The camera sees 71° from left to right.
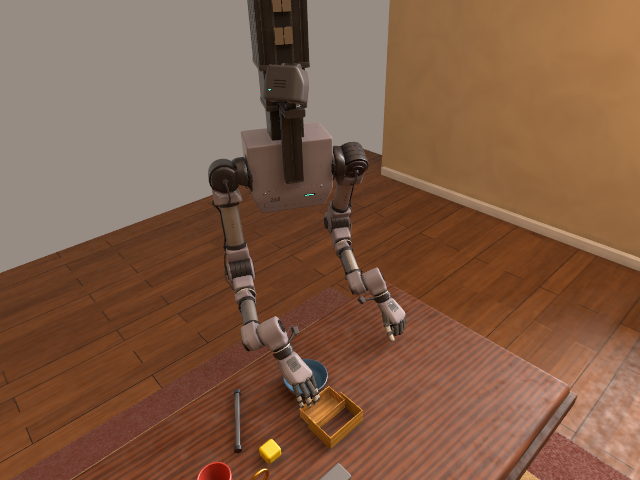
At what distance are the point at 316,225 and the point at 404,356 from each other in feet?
8.045

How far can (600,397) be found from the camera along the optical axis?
7.859ft

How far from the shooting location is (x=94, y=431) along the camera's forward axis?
2.282 meters

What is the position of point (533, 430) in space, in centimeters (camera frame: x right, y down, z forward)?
(65.6, 58.5, 138.1)

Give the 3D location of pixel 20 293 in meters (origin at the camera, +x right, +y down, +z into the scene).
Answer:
(-2.191, 0.391, 3.290)

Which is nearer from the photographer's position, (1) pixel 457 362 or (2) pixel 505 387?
(2) pixel 505 387

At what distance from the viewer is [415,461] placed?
4.278 feet

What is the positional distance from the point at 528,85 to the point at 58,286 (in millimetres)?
3905

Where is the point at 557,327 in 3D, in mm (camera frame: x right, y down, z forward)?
(1504, 554, 2848)

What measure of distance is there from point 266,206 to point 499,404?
1.009m

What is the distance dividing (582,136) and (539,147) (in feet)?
1.085

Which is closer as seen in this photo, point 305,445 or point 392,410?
point 305,445

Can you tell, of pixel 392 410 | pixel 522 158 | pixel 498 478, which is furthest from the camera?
pixel 522 158

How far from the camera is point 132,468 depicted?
51.52 inches

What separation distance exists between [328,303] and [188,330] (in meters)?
0.937

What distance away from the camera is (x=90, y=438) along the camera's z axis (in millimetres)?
2249

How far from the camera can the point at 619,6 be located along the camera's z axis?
2910mm

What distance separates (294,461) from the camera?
1314 mm

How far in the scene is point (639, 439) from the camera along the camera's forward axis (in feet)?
7.169

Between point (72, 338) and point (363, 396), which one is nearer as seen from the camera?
point (363, 396)

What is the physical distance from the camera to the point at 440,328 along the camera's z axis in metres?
1.763

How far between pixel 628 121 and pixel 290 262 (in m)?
2.603

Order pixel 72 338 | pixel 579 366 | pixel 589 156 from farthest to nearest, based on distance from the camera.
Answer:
pixel 589 156 > pixel 72 338 > pixel 579 366
